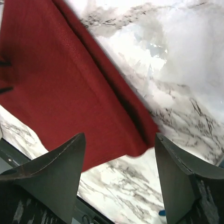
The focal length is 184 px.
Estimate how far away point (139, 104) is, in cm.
20.7
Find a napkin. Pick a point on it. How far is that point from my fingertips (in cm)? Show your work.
Where the fingertips would meet: pixel (119, 137), depth: about 14.9 cm
Napkin: pixel (55, 89), depth: about 26.7 cm
Forward = object depth - fingertip depth = 26.7 - 14.9 = 11.8 cm
Right of the fingertips: about -9.8 cm
Down from the fingertips: about -5.5 cm
Total distance = sqrt(forward^2 + right^2 + down^2) = sqrt(11.8^2 + (-9.8)^2 + (-5.5)^2) = 16.3 cm
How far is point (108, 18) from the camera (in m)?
0.18
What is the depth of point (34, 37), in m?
0.23
